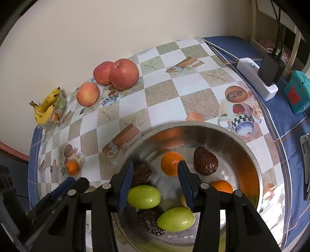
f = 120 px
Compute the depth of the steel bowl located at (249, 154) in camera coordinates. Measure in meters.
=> about 0.124m
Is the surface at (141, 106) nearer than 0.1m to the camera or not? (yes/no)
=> no
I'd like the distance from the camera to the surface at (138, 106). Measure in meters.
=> about 0.240m
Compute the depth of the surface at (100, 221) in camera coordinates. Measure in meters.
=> about 0.044m
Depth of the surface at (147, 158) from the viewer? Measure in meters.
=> about 0.195m
